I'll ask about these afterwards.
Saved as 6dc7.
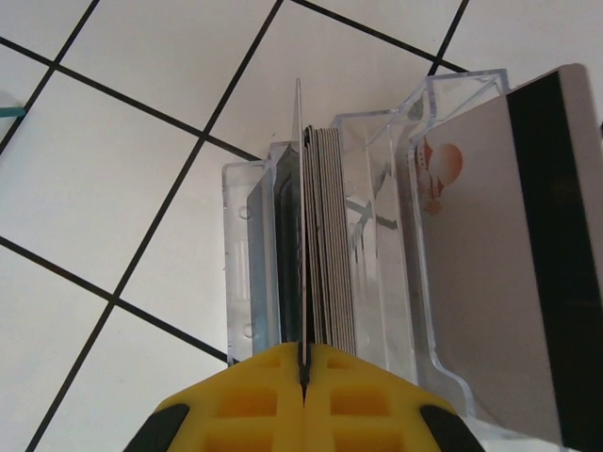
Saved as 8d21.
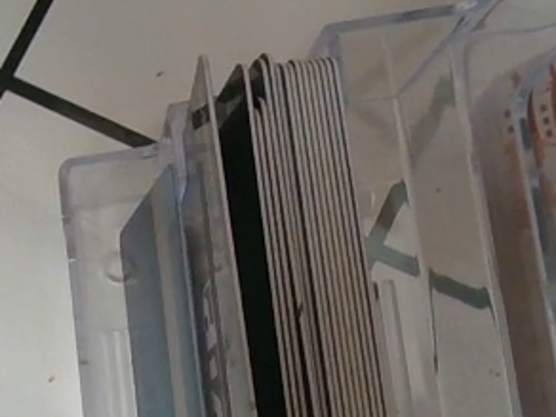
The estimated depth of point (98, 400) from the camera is 0.167 meters.
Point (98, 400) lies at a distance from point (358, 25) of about 0.111 meters.
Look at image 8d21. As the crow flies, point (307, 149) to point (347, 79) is 0.091 meters.
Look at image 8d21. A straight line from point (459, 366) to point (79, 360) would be 0.089 meters long.
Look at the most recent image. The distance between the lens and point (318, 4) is 0.195 meters.
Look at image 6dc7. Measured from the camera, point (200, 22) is 0.218 meters away.
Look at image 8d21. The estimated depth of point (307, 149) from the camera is 0.103 meters.
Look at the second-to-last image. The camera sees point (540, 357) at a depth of 0.087 meters.
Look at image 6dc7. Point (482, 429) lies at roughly 0.098 meters from the camera.
